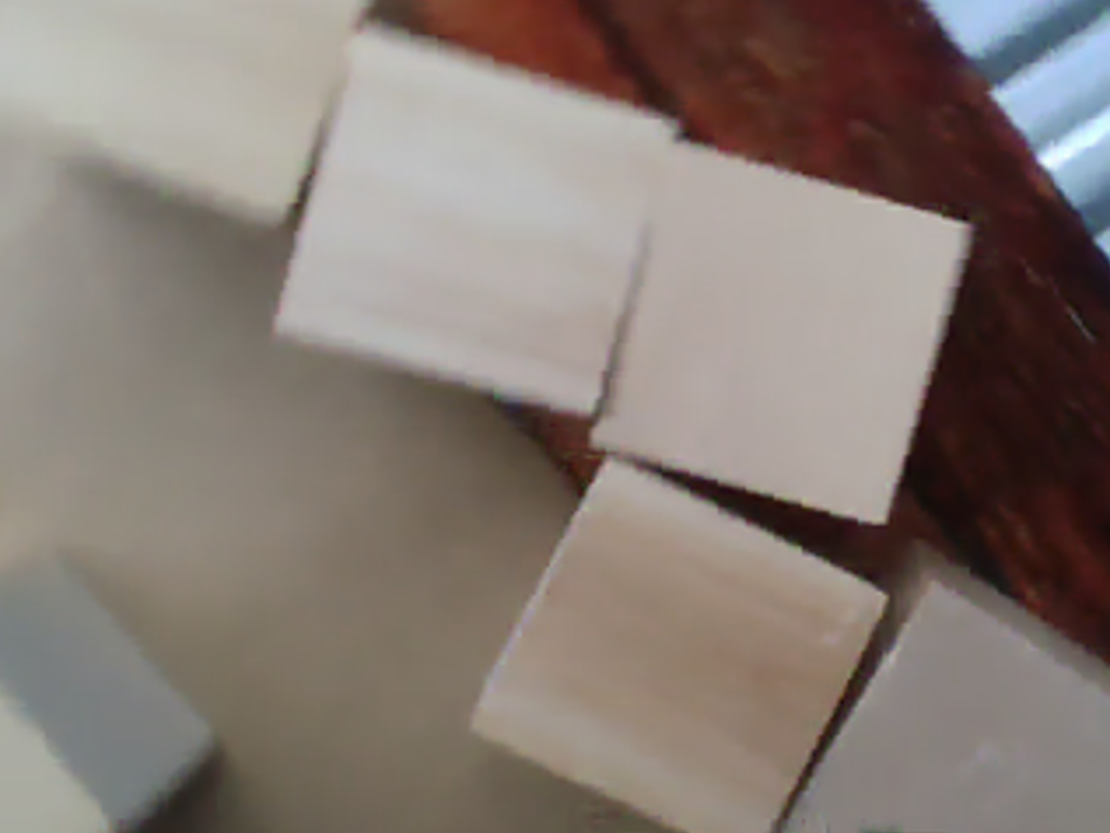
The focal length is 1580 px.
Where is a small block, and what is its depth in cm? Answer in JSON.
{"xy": [677, 666], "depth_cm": 29.6}
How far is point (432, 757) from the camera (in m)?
0.36
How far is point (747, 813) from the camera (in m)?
0.30
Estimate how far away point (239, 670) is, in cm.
35.5
